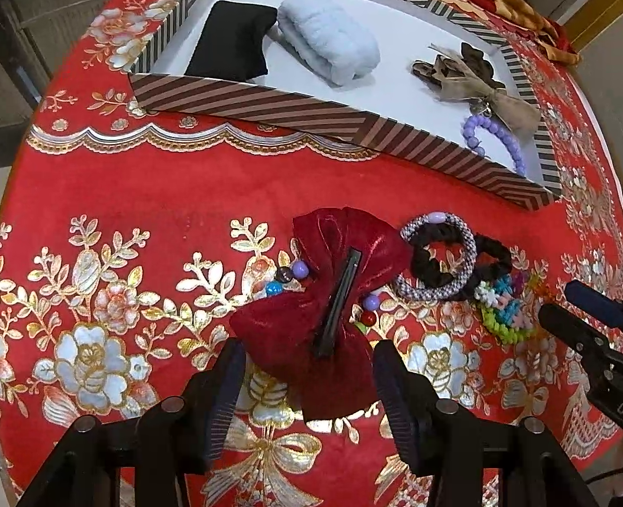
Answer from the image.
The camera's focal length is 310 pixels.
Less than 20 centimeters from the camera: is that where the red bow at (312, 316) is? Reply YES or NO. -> YES
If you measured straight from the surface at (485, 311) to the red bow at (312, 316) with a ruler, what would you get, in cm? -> 12.5
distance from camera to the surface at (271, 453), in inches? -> 5.6
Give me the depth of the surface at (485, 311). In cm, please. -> 18.3
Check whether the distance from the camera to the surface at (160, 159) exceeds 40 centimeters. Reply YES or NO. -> NO
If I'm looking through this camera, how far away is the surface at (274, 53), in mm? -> 205
